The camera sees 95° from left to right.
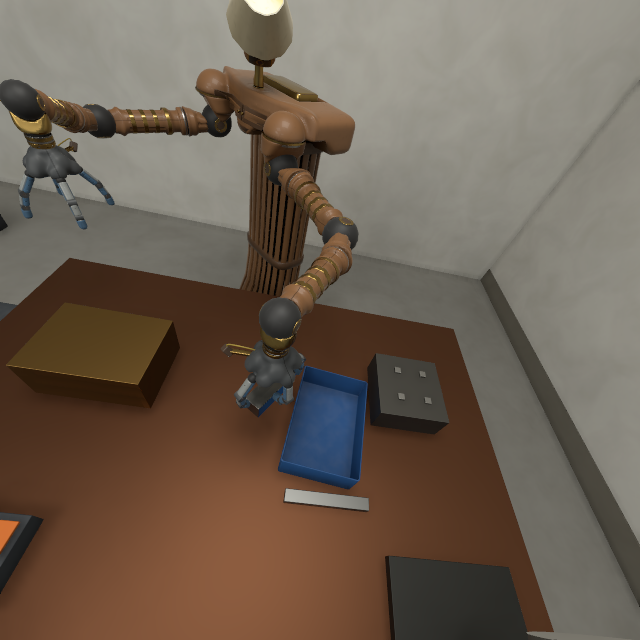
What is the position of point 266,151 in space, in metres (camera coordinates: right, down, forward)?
(-0.185, -0.583, 1.005)

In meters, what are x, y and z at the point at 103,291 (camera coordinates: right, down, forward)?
(-0.931, -0.123, 1.248)

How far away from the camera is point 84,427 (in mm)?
895

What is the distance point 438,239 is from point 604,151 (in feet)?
4.619

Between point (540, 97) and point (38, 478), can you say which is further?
point (540, 97)

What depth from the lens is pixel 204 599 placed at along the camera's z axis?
0.703 meters

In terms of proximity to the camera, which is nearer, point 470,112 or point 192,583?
point 192,583

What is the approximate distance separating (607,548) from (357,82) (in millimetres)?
3679

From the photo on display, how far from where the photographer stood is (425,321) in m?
2.917

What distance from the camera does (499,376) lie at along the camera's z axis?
2622 mm

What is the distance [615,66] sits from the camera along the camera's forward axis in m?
2.136

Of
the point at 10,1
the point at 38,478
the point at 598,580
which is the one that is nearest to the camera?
the point at 38,478

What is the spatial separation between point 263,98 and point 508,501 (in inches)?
65.10

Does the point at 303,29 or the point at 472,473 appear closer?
the point at 472,473

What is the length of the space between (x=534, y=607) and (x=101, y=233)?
3786 mm

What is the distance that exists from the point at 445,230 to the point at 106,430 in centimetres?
332.1

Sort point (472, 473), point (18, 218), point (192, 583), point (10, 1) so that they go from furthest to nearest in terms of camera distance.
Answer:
1. point (18, 218)
2. point (10, 1)
3. point (472, 473)
4. point (192, 583)

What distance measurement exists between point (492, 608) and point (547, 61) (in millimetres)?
3236

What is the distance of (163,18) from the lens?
209.5 centimetres

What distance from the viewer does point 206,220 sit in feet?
10.688

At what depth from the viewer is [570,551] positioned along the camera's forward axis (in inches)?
70.11

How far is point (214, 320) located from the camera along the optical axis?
126.2cm

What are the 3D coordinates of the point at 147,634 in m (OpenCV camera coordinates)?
(-0.386, 0.704, 0.650)
